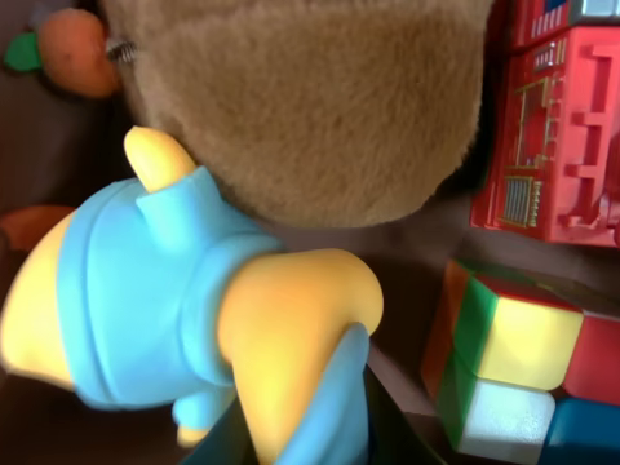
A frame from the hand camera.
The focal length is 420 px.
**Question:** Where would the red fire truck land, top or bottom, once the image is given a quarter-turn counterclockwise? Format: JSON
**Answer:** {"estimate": "top"}

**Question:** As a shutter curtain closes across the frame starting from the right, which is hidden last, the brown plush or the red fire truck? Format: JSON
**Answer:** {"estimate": "the brown plush"}

